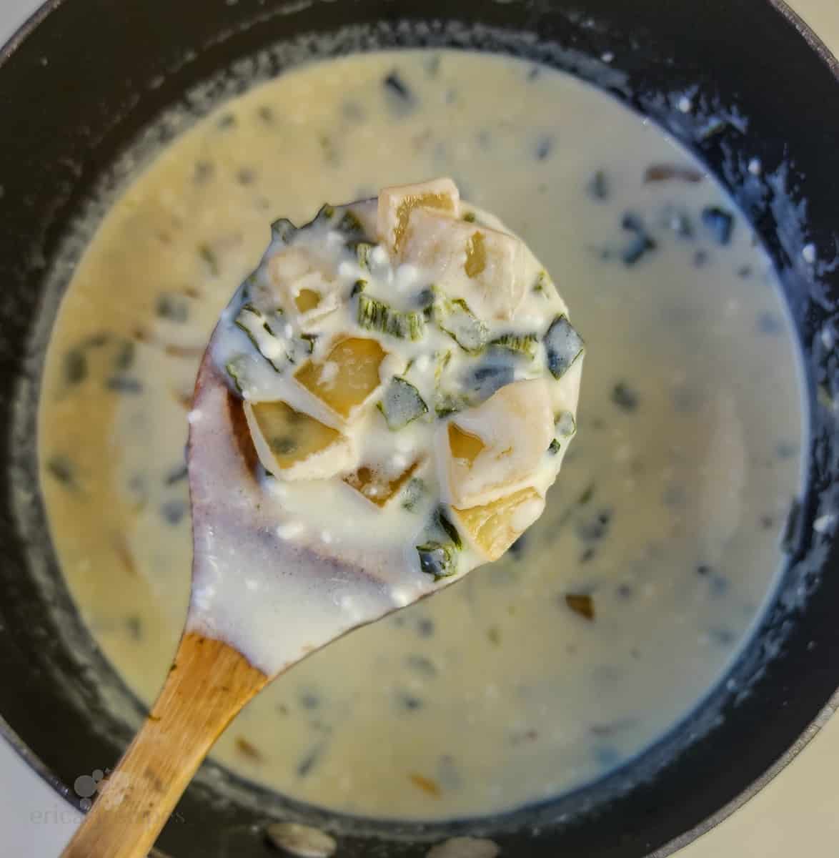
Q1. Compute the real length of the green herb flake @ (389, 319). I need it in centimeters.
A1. 1.1 cm

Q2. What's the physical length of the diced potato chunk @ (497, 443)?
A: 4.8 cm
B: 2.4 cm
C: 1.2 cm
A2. B

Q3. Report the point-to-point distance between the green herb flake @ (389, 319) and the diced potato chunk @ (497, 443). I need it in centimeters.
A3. 2.6 cm

